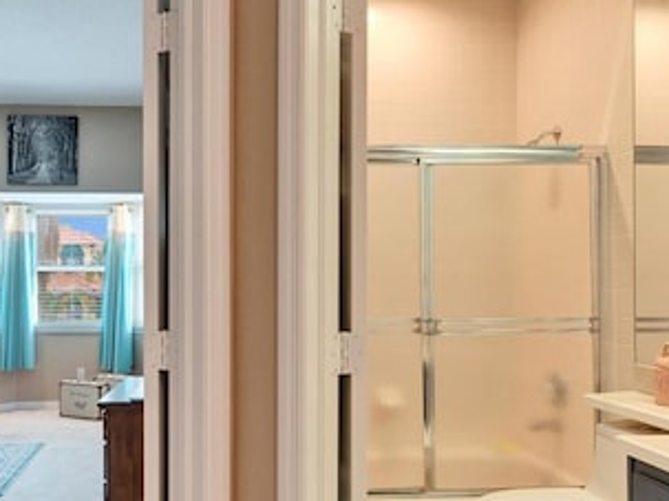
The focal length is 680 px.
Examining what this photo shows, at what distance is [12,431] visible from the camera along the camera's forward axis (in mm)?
5448

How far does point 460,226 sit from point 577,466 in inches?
46.1

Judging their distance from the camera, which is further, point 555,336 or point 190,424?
point 555,336

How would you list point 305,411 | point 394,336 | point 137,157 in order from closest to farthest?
point 305,411 → point 394,336 → point 137,157

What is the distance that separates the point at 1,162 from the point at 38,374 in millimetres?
2129

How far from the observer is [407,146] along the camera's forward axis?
3.17 meters

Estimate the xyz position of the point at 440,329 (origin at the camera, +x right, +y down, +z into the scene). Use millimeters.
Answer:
(467, 364, 3178)

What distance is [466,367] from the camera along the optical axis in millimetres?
3215

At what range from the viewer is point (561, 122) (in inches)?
130

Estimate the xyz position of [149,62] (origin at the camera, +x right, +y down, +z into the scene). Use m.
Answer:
(-0.44, -0.44, 1.56)

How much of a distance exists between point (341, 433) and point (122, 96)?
16.2ft

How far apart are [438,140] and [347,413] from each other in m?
2.32

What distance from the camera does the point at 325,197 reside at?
4.77 feet

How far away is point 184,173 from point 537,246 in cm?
220

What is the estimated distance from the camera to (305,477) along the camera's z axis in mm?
1383

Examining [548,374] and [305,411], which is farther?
[548,374]

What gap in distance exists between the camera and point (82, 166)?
20.0 feet

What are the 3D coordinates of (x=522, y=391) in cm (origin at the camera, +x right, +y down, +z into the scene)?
(84, 65, 325)

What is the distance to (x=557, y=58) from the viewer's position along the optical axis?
3295 mm

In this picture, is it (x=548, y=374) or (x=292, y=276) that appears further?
(x=548, y=374)

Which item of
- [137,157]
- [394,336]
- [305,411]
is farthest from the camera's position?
[137,157]

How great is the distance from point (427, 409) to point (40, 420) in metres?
4.21

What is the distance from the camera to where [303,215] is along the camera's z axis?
140cm
